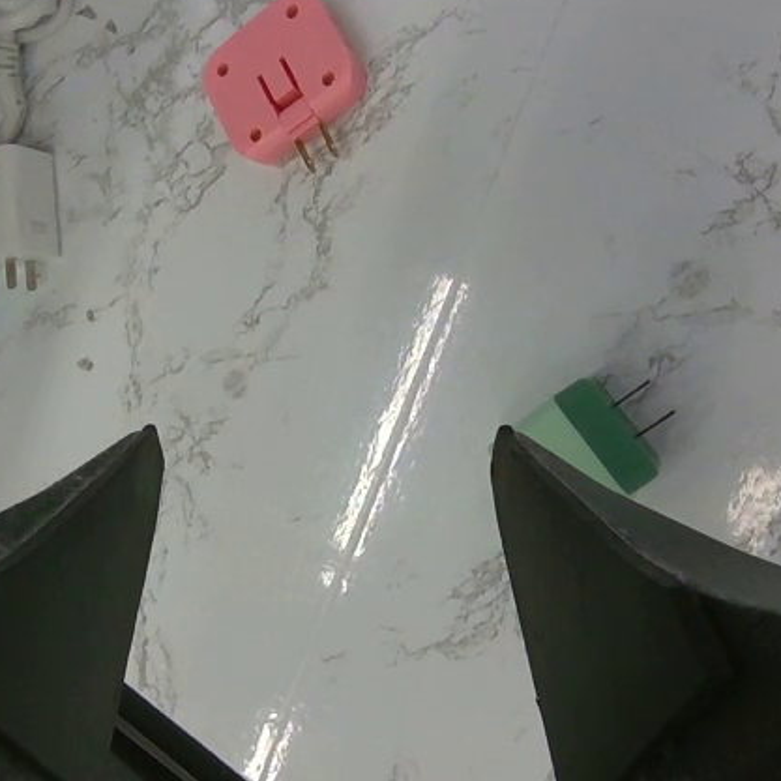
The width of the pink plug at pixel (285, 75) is 6 cm.
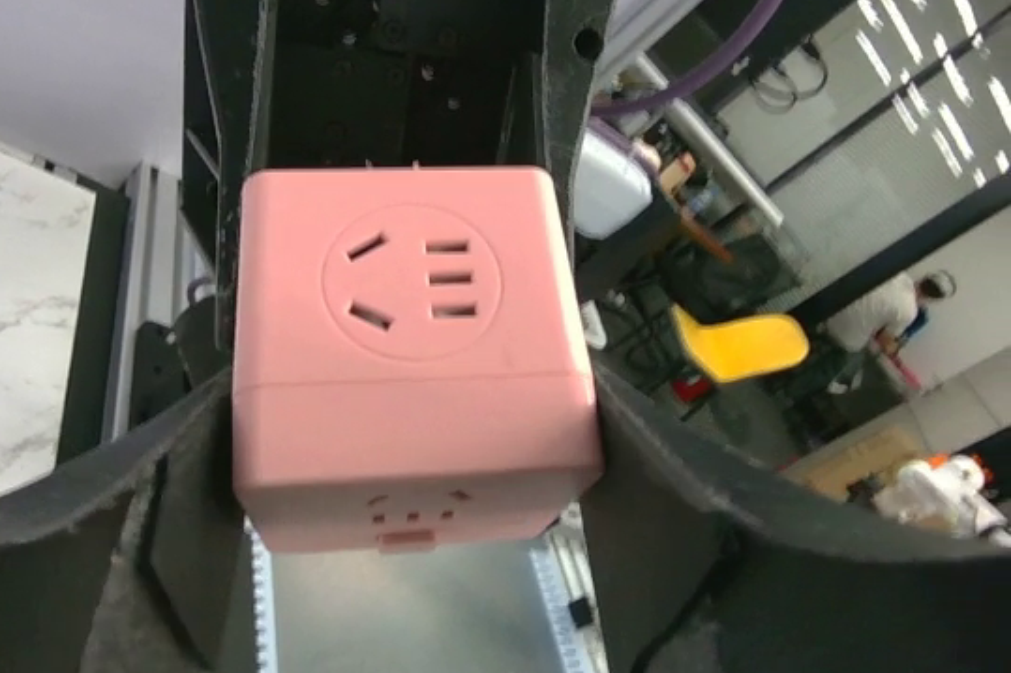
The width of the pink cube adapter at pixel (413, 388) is 6 cm.
